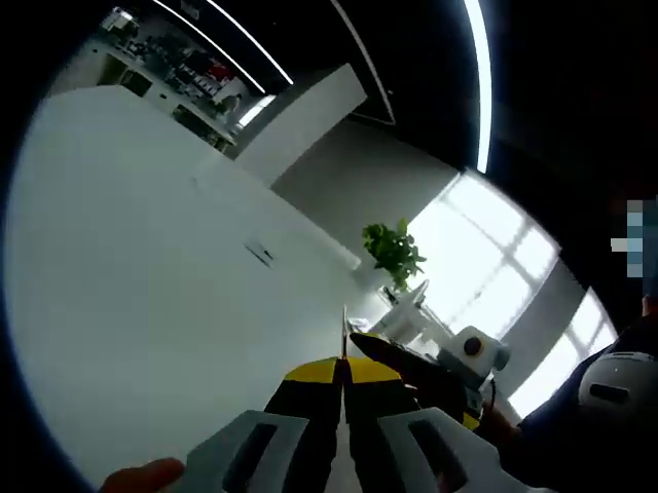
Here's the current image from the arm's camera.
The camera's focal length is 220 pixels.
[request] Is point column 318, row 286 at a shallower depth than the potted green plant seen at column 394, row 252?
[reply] yes
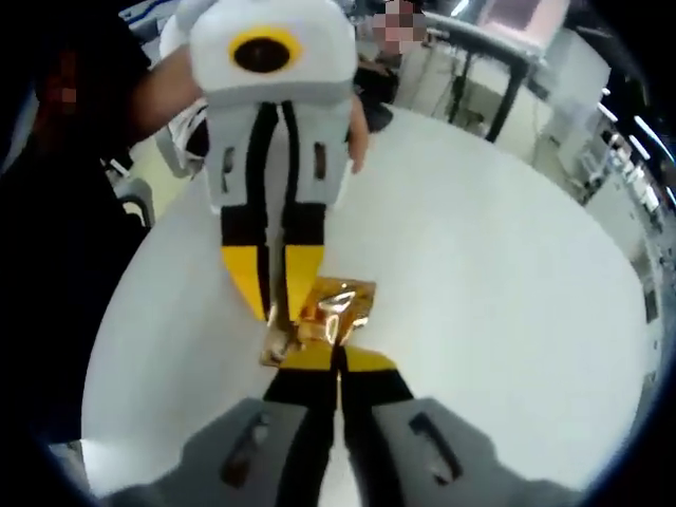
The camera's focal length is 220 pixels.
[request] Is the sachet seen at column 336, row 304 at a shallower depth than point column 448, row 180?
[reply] yes
